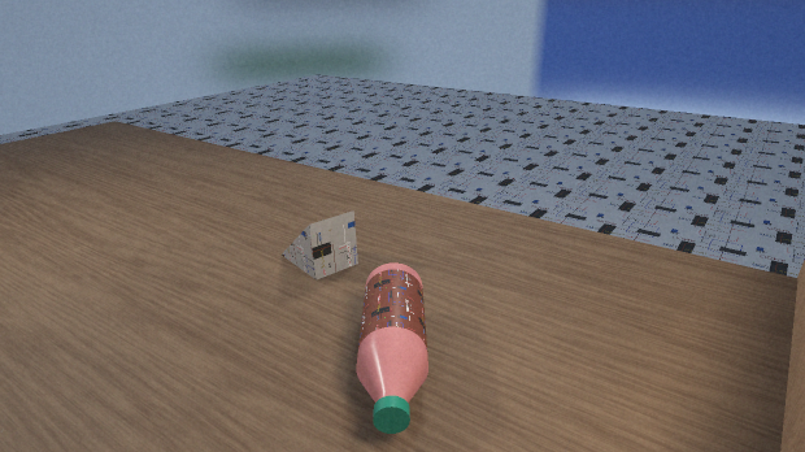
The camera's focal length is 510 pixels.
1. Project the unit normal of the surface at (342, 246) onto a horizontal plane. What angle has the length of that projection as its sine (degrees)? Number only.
90
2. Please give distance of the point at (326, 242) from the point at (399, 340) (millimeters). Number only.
258
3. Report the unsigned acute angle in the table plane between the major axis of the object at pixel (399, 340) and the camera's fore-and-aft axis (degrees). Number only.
0
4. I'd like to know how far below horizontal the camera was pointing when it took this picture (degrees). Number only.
24
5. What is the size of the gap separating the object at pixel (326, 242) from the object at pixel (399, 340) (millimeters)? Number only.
108
